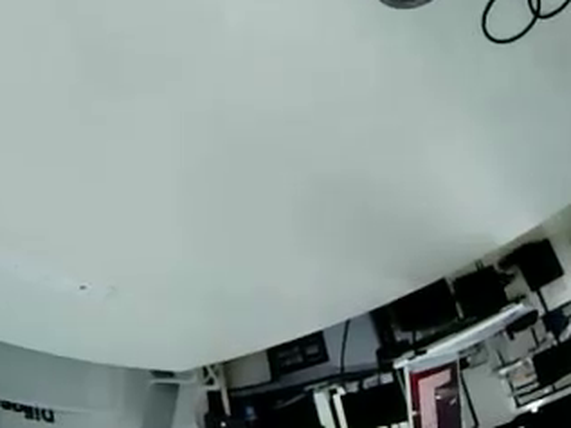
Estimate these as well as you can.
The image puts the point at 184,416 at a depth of 213.5 centimetres.
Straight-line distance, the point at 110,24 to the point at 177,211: 17.0 centimetres.
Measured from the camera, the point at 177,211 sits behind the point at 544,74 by 8.0 centimetres.
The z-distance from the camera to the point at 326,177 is 28.8 centimetres.
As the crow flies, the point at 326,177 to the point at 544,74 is 18.6 centimetres.
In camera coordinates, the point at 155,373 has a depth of 197.5 centimetres.
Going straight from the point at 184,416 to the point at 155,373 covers 41.7 centimetres.
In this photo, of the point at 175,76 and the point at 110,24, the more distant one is the point at 175,76.
